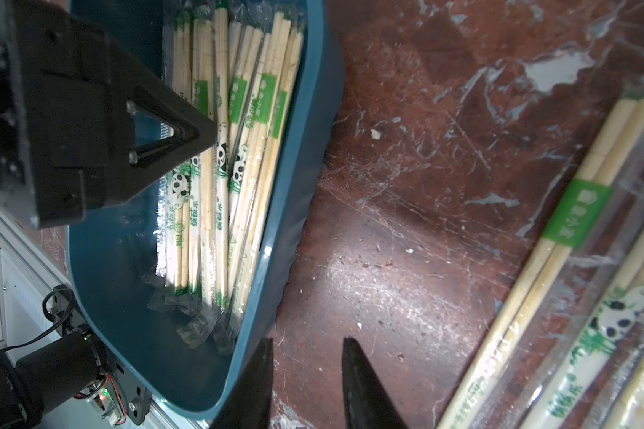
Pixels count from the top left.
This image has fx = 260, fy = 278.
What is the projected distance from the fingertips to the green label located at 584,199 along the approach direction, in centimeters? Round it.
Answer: Approximately 3 cm.
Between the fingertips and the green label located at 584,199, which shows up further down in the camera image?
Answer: The fingertips are further down in the camera image.
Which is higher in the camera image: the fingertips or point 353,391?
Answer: In the camera image, the fingertips appear higher than point 353,391.
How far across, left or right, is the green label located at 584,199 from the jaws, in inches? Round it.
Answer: Estimate: 5 in right.
